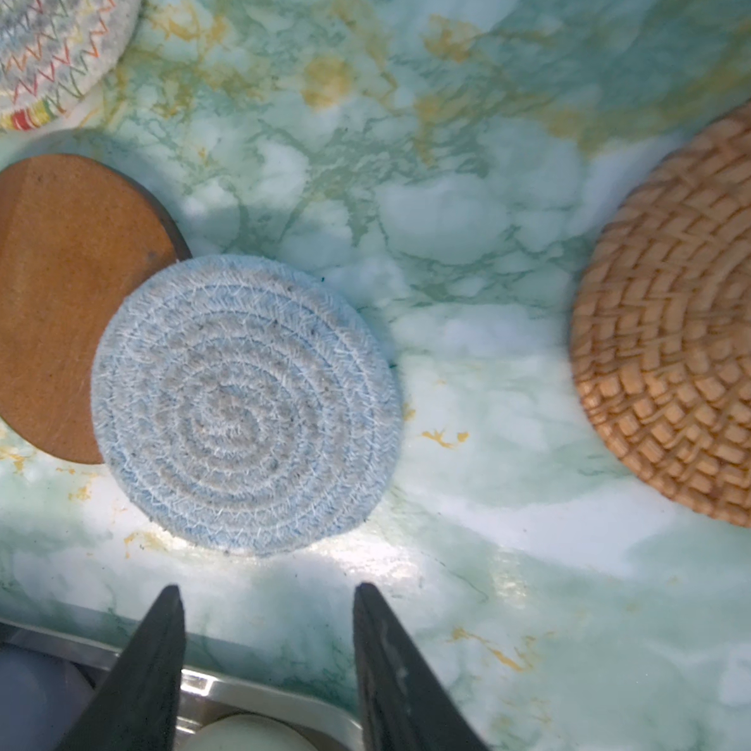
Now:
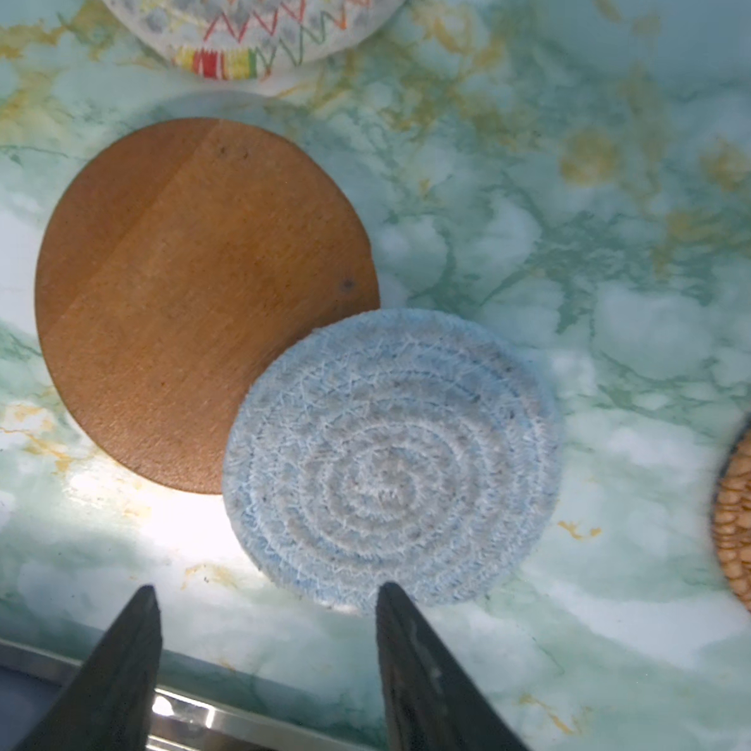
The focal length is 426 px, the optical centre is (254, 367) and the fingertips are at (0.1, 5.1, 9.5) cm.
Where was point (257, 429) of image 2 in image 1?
[107, 393]
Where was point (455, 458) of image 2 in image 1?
[280, 384]
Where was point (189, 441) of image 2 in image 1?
[80, 420]
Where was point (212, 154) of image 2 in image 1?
[33, 184]
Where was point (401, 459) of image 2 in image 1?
[232, 395]
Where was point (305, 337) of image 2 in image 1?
[120, 306]
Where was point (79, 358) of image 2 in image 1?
out of view
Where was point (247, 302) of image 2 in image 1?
[87, 292]
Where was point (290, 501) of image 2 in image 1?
[155, 453]
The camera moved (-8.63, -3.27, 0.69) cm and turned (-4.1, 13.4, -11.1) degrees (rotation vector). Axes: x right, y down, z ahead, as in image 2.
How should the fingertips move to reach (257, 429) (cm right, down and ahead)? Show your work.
Match in image 1: (107, 393)
Lens distortion: small
Without the rotation = (107, 393) rotated by (4.1, -13.4, 11.1) degrees = (-16, 321)
Shift in x = -16 - 257 = -273 px
Pixels from centre = -16 - 254 = -270 px
Depth = (focal length × move right - pixels from centre × move ahead) / shift = (426 × (-8.63) - (-270) × 0.69) / (-273) = (-3676.38 - (-186.3)) / (-273) = -3490.08 / (-273) = 12.8 cm
Right of the camera ≈ 0.1 cm
Down from the camera ≈ 1.7 cm
From the fingertips = (right, down, depth) - fingertips = (0.1, 1.7, 12.8) - (0.1, 5.1, 9.5) = (0.0, -3.4, 3.3) cm
Between the fingers? no
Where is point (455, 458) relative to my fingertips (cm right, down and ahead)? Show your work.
Match in image 1: (280, 384)
Lens distortion: small
Without the rotation = (280, 384) rotated by (4.1, -13.4, 11.1) degrees = (179, 349)
Shift in x = 179 - 455 = -276 px
Pixels from centre = 179 - 254 = -75 px
Depth = (focal length × move right - pixels from centre × move ahead) / shift = (426 × (-8.63) - (-75) × 0.69) / (-276) = (-3676.38 - (-51.75)) / (-276) = -3624.63 / (-276) = 13.1 cm
Right of the camera ≈ 6.2 cm
Down from the camera ≈ 2.6 cm
From the fingertips = (right, down, depth) - fingertips = (6.2, 2.6, 13.1) - (0.1, 5.1, 9.5) = (6.1, -2.5, 3.6) cm
Between the fingers? no
